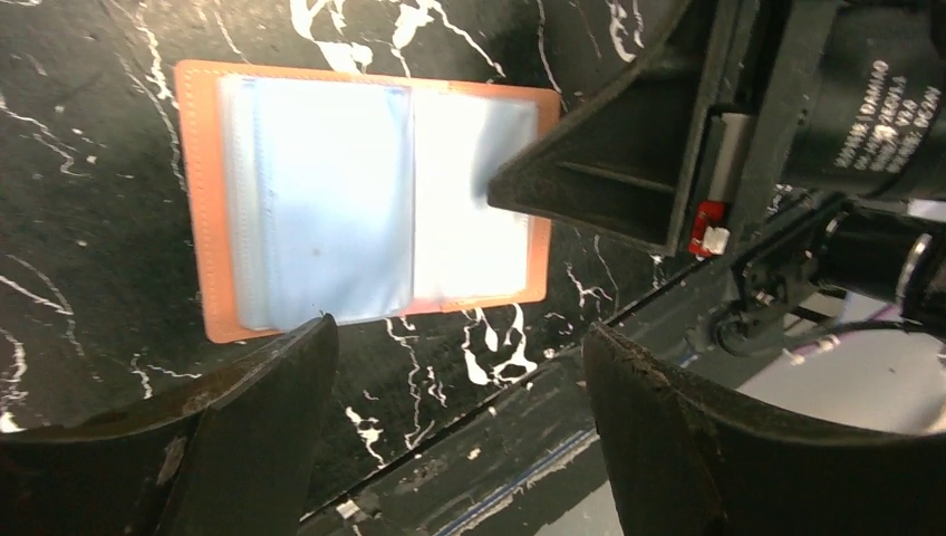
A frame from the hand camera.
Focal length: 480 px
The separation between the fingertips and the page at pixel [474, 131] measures 10 centimetres.
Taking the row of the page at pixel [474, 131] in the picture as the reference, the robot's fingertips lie below it.
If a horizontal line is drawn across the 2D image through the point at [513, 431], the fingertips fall above it.
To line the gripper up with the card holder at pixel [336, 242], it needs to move 5 centimetres left.
